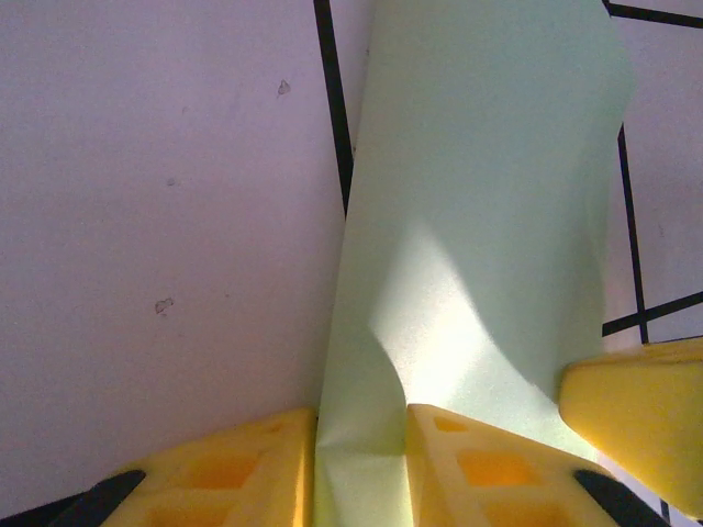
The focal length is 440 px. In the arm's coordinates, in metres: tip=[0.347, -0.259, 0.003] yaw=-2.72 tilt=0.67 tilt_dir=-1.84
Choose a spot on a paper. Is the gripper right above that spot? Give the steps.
Paper: pixel (469, 290)
Spot straight below the gripper: (356, 424)
Offset right in the picture ≈ 0.031 m
Offset up in the picture ≈ 0.029 m
Picture right, in the arm's axes = (cos(yaw), sin(yaw)) = (cos(-2.72), sin(-2.72)) = (-0.912, -0.409)
Picture up, in the arm's axes = (-sin(yaw), cos(yaw)) = (0.409, -0.912)
Move = offset right · picture right + offset up · picture up = 0.031 · (-0.912, -0.409) + 0.029 · (0.409, -0.912) = (-0.016, -0.039) m
Goal = tip + move = (0.347, -0.259) + (-0.016, -0.039) = (0.331, -0.298) m
Distance to move = √((-0.016)² + (-0.039)²) = 0.042 m
Lined up (within 0.02 m)? 0.042 ≥ 0.02, so no
